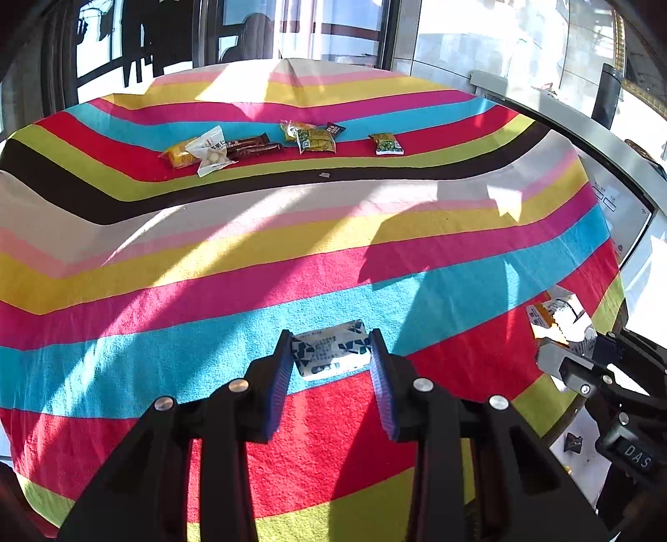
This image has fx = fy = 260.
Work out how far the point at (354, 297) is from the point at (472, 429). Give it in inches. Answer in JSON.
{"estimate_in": 5.3}
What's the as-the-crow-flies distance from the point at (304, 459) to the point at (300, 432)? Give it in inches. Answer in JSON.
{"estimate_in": 0.6}
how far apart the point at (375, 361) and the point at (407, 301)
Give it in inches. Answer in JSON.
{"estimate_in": 3.9}
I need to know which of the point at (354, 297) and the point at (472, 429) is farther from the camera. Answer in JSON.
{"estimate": "point at (354, 297)"}
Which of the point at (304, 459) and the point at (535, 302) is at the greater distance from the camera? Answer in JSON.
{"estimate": "point at (535, 302)"}
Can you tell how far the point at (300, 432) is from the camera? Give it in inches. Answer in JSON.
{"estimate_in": 4.7}
